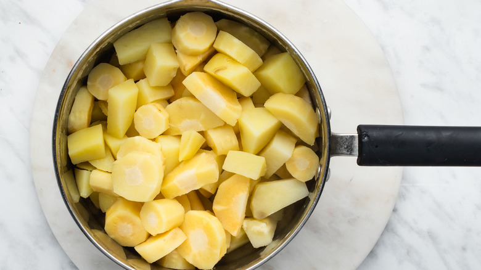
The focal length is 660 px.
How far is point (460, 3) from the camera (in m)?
0.568
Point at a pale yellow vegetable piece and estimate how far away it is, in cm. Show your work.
Location: (232, 203)
Edges: (227, 231), (236, 174)
Apparent span = √((236 − 227)² + (231 − 174)²) = 58 px
Physical span ≈ 4.2 cm
Distance from the camera = focal length × physical span ÷ apparent span = 660 × 4.2 ÷ 58 = 47.8 cm
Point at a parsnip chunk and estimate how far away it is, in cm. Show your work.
Location: (275, 196)
Edges: (250, 206), (305, 184)
Apparent span = √((305 − 250)² + (206 − 184)²) = 59 px
Physical span ≈ 4.4 cm
Distance from the camera = focal length × physical span ÷ apparent span = 660 × 4.4 ÷ 59 = 49.2 cm
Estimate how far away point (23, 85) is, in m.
0.546
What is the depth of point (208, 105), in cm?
47.5
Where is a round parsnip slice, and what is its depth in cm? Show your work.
Location: (137, 176)
Edges: (111, 177), (163, 175)
Apparent span = √((163 − 111)² + (177 − 175)²) = 52 px
Physical span ≈ 3.7 cm
Distance from the camera = focal length × physical span ÷ apparent span = 660 × 3.7 ÷ 52 = 47.0 cm
